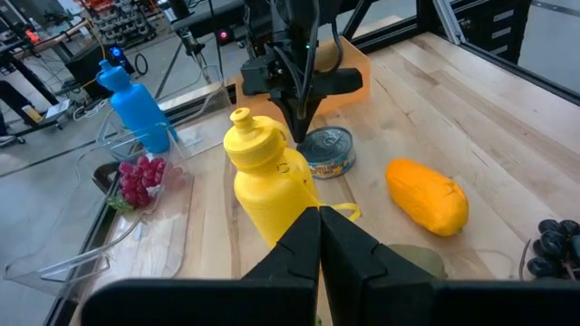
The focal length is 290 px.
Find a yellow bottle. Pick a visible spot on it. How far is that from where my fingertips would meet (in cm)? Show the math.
Where the fingertips would meet: pixel (319, 217), depth ≈ 11.0 cm
Yellow bottle: pixel (275, 188), depth ≈ 24.6 cm
Ahead = object depth - fingertip depth = 24.6 - 11.0 = 13.6 cm
Right of the fingertips ≈ -2.5 cm
Down from the fingertips ≈ 0.0 cm
Distance = √(ahead² + right² + down²) = √(13.6² + (-2.5)² + 0.0²) = 13.8 cm
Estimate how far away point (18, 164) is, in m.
3.345
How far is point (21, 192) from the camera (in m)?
2.805
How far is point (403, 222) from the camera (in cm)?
33.9
